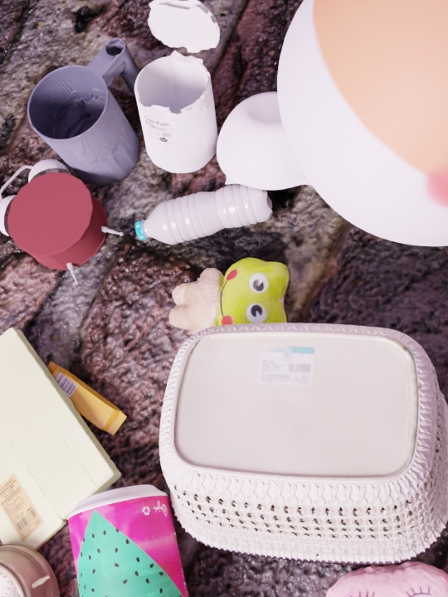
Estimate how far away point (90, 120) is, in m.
0.739
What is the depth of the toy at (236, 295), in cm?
72.2
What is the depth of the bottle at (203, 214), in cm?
75.5
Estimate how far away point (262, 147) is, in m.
0.711
